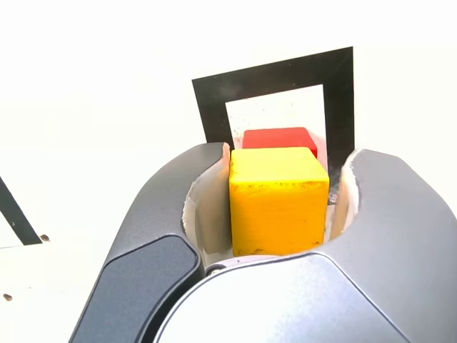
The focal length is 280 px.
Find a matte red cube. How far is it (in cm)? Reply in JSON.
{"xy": [288, 137], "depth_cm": 17.1}
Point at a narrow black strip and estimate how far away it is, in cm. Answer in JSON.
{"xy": [10, 209], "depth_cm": 23.5}
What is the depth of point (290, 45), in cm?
16.3
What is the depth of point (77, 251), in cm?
25.0
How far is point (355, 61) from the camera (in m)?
0.163
